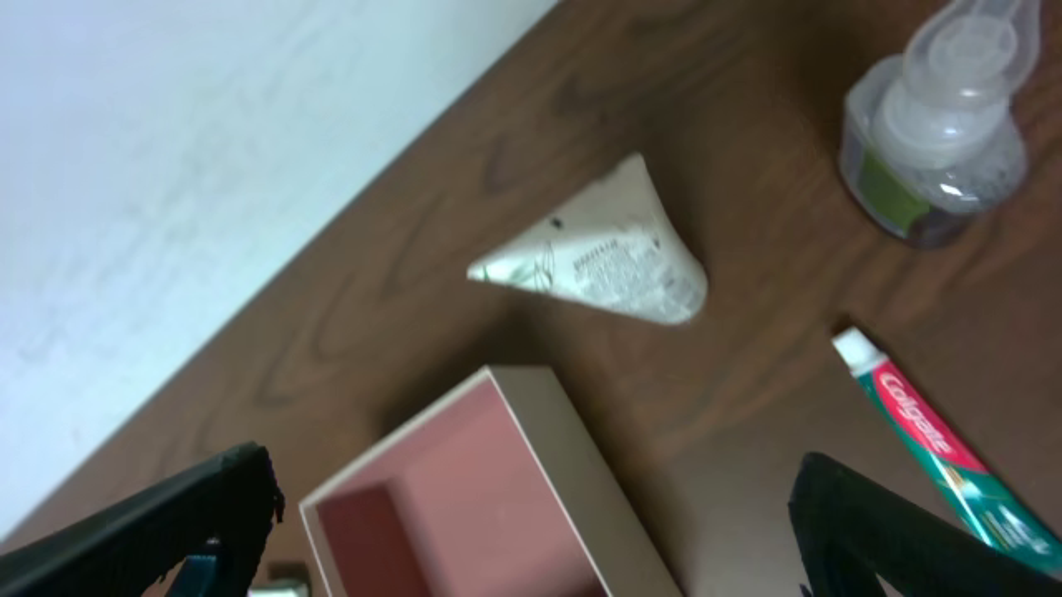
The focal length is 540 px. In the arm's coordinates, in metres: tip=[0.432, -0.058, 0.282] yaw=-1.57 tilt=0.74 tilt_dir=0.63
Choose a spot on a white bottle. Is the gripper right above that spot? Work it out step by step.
White bottle: pixel (931, 150)
Spot straight below the gripper: (740, 410)
Error right in the picture ≈ 0.094 m
Error up in the picture ≈ 0.113 m
Picture right, in the arm's axes = (cos(yaw), sin(yaw)) = (cos(-1.57), sin(-1.57)) = (0.001, -1.000)
Picture up, in the arm's axes = (-sin(yaw), cos(yaw)) = (1.000, 0.001)
Move = error right × picture right + error up × picture up = 0.094 × (0.001, -1.000) + 0.113 × (1.000, 0.001) = (0.113, -0.094) m
Target = tip + move = (0.432, -0.058) + (0.113, -0.094) = (0.545, -0.152) m
Distance to move = √(0.113² + (-0.094)²) = 0.147 m
Lined up (within 0.02 m)? 0.147 ≥ 0.02, so no
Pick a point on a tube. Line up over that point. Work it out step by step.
Tube: pixel (603, 256)
Spot straight below the gripper: (740, 410)
Error right in the picture ≈ -0.030 m
Error up in the picture ≈ 0.071 m
Picture right, in the arm's axes = (cos(yaw), sin(yaw)) = (cos(-1.57), sin(-1.57)) = (0.001, -1.000)
Picture up, in the arm's axes = (-sin(yaw), cos(yaw)) = (1.000, 0.001)
Move = error right × picture right + error up × picture up = -0.030 × (0.001, -1.000) + 0.071 × (1.000, 0.001) = (0.071, 0.030) m
Target = tip + move = (0.432, -0.058) + (0.071, 0.030) = (0.503, -0.028) m
Distance to move = √(0.071² + 0.030²) = 0.077 m
Already lined up (within 0.02 m)? 0.077 ≥ 0.02, so no
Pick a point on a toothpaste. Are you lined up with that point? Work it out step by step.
Toothpaste: pixel (1004, 524)
Spot straight below the gripper: (740, 410)
Error right in the picture ≈ 0.125 m
Error up in the picture ≈ -0.053 m
Picture right, in the arm's axes = (cos(yaw), sin(yaw)) = (cos(-1.57), sin(-1.57)) = (0.001, -1.000)
Picture up, in the arm's axes = (-sin(yaw), cos(yaw)) = (1.000, 0.001)
Move = error right × picture right + error up × picture up = 0.125 × (0.001, -1.000) + (-0.053) × (1.000, 0.001) = (-0.053, -0.125) m
Target = tip + move = (0.432, -0.058) + (-0.053, -0.125) = (0.379, -0.183) m
Distance to move = √((-0.053)² + (-0.125)²) = 0.136 m
Lined up (within 0.02 m)? 0.136 ≥ 0.02, so no
